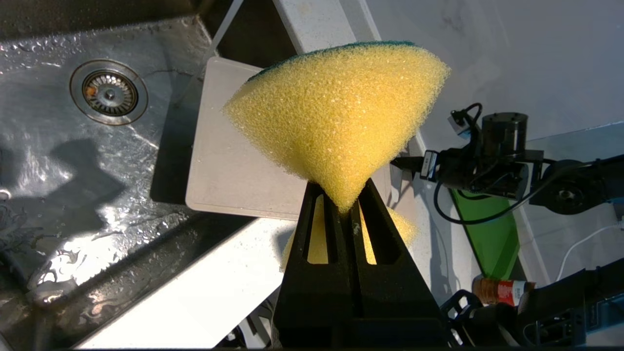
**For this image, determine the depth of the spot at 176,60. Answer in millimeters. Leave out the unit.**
625

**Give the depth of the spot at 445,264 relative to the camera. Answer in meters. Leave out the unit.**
0.740

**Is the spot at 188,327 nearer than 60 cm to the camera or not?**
yes

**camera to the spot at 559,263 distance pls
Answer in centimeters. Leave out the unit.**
101.9

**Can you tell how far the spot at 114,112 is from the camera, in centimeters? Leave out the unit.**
54.6

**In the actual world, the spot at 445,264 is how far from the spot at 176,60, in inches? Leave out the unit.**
29.0

